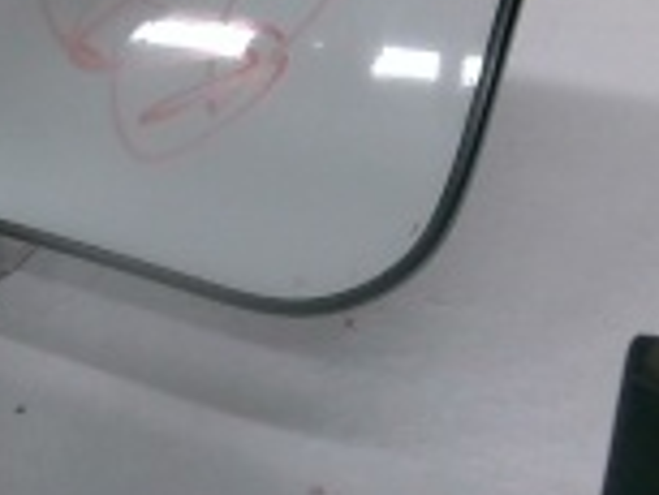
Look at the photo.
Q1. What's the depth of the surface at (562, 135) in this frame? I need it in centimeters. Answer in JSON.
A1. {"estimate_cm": 29.5}

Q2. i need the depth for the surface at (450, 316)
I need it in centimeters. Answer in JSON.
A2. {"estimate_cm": 22.5}

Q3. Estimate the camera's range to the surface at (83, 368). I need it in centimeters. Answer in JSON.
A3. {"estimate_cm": 19.7}

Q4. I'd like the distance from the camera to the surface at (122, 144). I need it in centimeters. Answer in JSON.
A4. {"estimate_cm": 18.9}

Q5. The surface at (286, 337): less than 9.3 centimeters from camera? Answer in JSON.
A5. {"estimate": false}

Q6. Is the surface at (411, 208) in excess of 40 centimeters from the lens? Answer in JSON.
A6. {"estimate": false}

